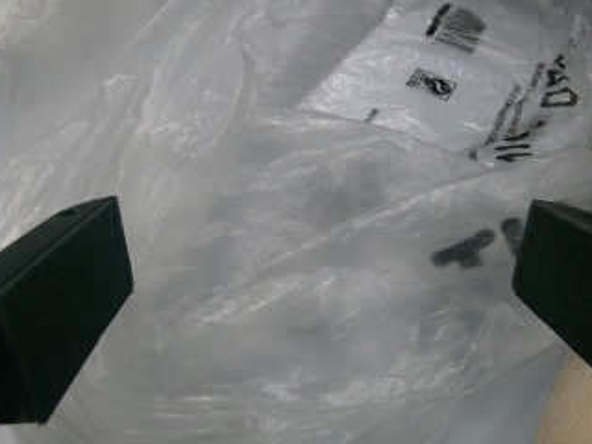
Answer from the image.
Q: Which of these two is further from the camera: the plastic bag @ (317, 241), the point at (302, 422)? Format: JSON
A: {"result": "plastic bag @ (317, 241)"}
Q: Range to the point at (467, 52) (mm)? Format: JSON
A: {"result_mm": 209}
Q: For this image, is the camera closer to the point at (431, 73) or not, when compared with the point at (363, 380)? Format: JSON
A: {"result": false}
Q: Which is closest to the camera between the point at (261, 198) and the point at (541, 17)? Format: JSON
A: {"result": "point at (261, 198)"}
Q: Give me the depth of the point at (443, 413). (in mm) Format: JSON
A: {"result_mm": 119}
